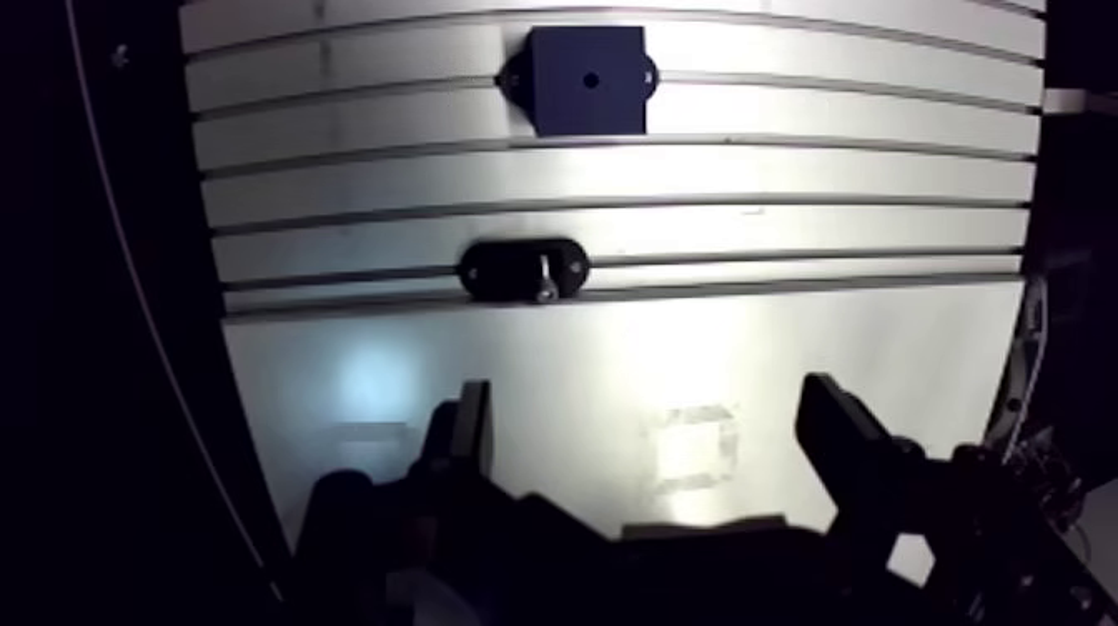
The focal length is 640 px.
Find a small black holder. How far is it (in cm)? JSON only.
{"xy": [499, 263], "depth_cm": 50.6}
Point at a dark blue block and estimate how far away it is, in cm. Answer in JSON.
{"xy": [609, 102], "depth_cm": 40.1}
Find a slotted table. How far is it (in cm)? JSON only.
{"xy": [799, 182], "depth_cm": 49.8}
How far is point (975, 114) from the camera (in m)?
0.472
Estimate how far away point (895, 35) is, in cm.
45.1
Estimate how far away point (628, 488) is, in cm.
60.3
